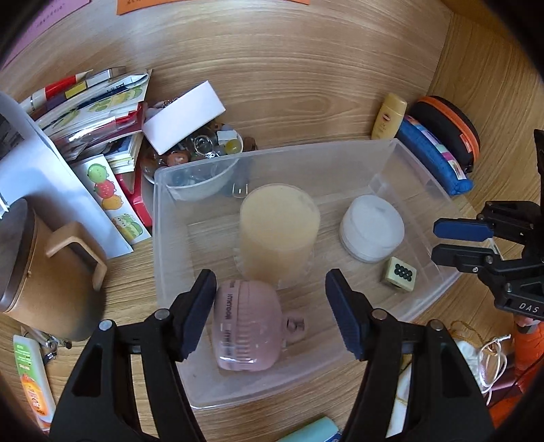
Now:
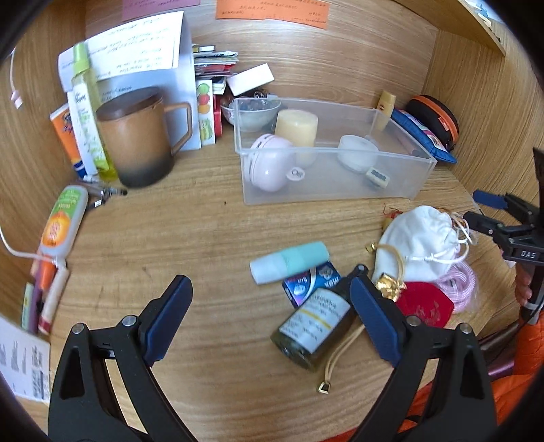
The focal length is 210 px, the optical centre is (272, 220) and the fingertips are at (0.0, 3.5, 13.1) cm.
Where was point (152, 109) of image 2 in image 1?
[28, 278]
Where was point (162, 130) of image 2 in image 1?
[62, 282]
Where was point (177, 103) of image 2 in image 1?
[60, 235]
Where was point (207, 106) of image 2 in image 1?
[116, 198]
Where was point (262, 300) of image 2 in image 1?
out of view
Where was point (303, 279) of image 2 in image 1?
out of view
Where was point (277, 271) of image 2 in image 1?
out of view
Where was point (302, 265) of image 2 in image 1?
out of view
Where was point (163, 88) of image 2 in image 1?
[36, 195]
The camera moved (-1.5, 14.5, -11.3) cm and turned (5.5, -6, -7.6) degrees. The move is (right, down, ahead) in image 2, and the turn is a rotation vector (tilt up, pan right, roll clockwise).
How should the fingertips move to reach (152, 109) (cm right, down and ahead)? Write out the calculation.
In image 1: (28, 278)
Lens distortion: too large to triangulate
Depth ≈ 18.1 cm
Right of the camera ≈ -13.3 cm
Down from the camera ≈ -12.3 cm
Offset = (right, down, depth) − fingertips = (-13.3, -12.3, 18.1) − (0.0, 3.5, 13.1) = (-13.3, -15.8, 5.0) cm
Between the fingers? no
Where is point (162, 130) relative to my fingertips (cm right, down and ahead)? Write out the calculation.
In image 1: (62, 282)
Lens distortion: too large to triangulate
Depth ≈ 21.3 cm
Right of the camera ≈ -13.4 cm
Down from the camera ≈ -11.0 cm
Offset = (right, down, depth) − fingertips = (-13.4, -11.0, 21.3) − (0.0, 3.5, 13.1) = (-13.4, -14.5, 8.2) cm
Between the fingers? no
